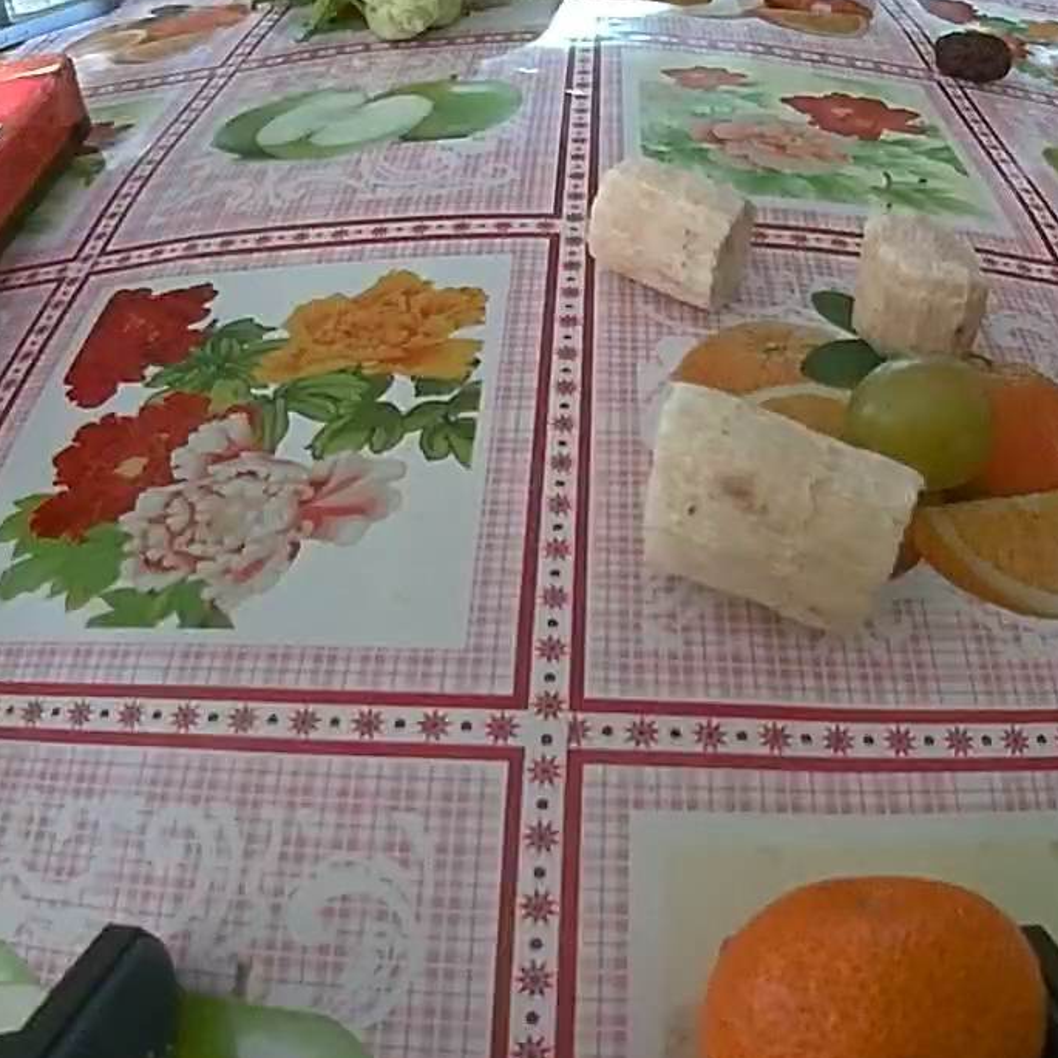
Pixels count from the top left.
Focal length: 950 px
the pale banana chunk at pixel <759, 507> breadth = 3.4 cm
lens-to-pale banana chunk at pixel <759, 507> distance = 12.1 cm
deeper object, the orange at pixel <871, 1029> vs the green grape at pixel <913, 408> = the green grape
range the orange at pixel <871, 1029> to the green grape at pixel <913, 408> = 9.9 cm
